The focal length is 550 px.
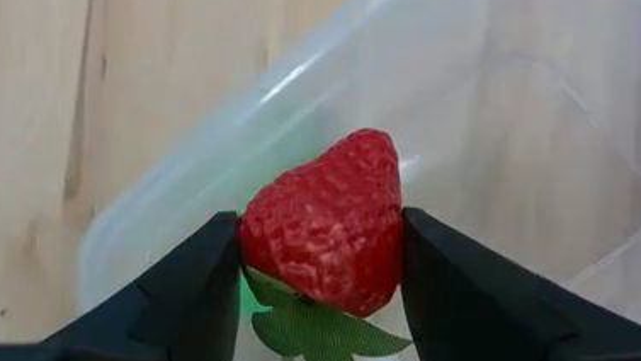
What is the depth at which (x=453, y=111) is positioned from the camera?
0.211 meters

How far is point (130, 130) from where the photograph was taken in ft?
0.802

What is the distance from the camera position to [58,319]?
255 millimetres

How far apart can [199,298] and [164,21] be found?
0.650 feet

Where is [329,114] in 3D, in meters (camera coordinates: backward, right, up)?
(-0.222, 0.003, 0.027)

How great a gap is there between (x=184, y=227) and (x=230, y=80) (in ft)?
0.219

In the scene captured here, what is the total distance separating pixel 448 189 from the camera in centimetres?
21.2

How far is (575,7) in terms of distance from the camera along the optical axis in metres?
0.201

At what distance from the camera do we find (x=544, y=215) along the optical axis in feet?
0.672

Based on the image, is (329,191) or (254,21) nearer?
(329,191)

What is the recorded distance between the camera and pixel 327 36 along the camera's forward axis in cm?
22.2

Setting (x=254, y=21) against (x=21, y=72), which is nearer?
(x=254, y=21)

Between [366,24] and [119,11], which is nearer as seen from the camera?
[366,24]

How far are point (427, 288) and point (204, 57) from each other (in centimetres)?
17.3

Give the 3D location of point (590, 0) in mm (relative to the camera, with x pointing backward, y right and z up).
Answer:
(-199, 95, 64)

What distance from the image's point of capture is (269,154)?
0.750 ft

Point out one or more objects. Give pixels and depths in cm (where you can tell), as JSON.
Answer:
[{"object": "clear tupperware", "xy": [565, 50]}, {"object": "red strawberry", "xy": [323, 223], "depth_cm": 9.5}]

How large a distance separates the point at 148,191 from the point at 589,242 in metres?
0.175
